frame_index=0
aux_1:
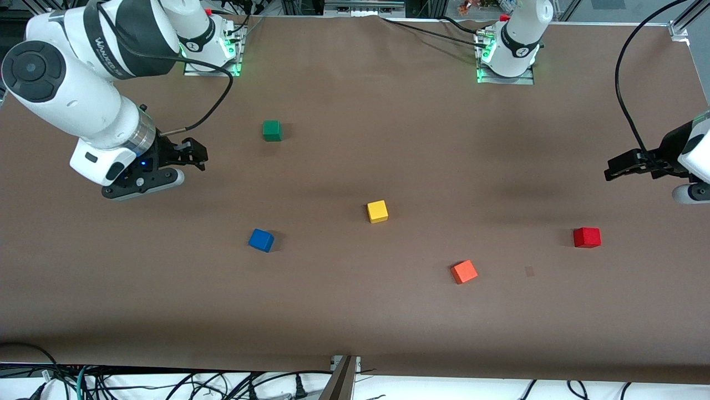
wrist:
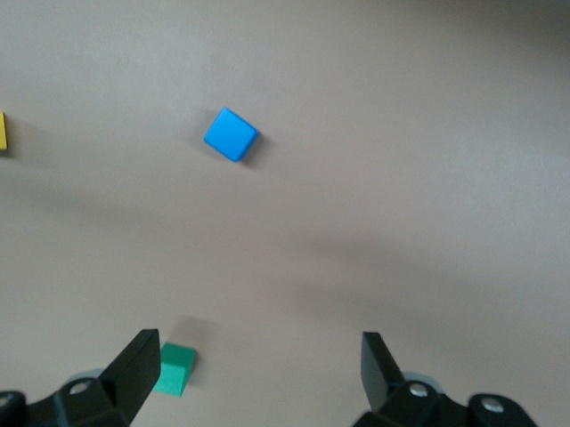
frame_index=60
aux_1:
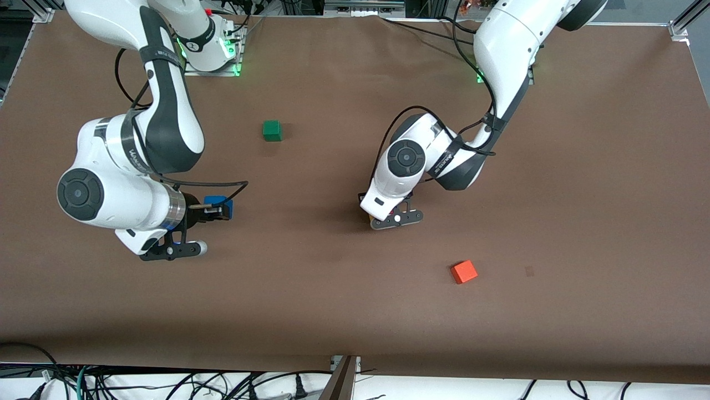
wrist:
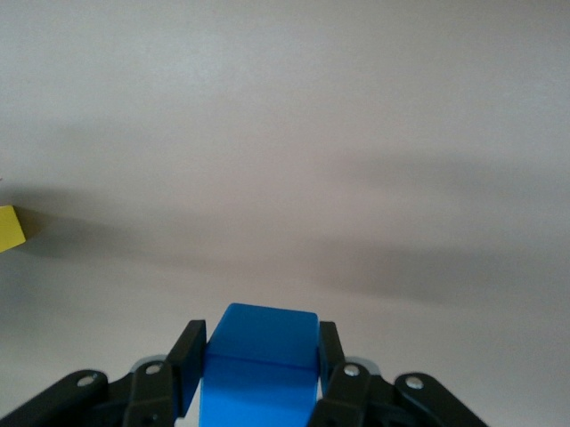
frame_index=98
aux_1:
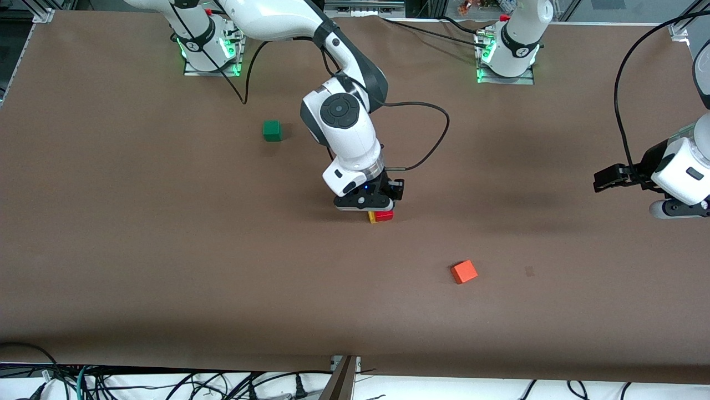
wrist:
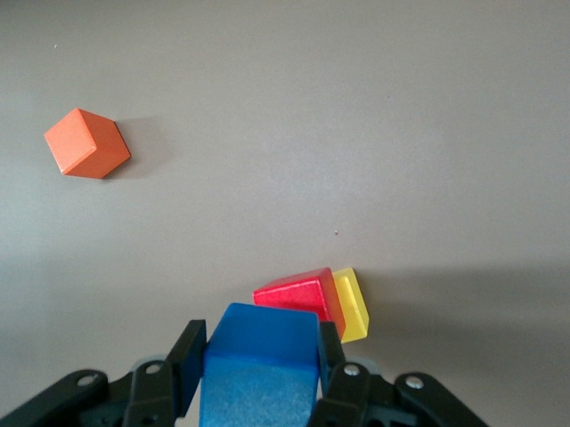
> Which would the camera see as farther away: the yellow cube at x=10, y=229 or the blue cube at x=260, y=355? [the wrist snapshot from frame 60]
yellow cube
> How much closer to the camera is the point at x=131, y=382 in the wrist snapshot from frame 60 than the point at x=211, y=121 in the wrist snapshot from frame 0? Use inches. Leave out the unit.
14.1
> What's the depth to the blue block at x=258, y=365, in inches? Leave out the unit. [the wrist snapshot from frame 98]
5.5
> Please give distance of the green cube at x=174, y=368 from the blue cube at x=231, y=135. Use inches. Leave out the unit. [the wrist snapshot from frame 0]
13.2
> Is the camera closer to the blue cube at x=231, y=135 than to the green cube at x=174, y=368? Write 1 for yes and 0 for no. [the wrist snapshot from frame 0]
1
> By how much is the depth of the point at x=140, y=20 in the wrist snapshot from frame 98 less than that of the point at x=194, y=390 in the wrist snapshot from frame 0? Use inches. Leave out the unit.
6.9
